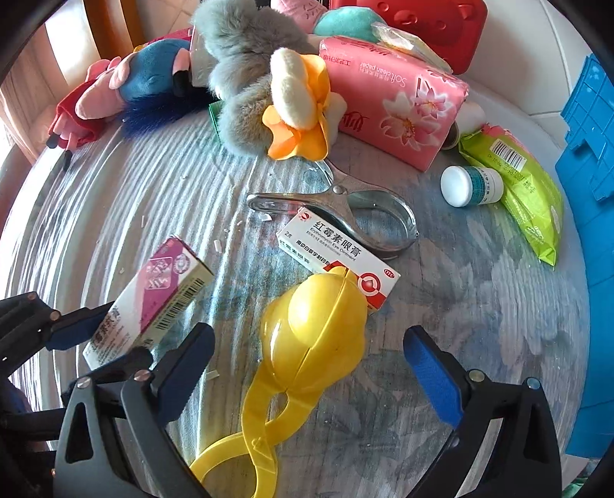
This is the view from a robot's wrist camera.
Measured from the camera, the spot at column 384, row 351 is 0.13 m away.
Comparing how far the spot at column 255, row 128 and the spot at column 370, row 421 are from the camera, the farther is the spot at column 255, row 128.
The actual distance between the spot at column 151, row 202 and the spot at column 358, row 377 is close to 0.20 m.
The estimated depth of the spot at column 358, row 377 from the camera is 0.12 m.
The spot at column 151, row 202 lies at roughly 0.17 m from the camera.
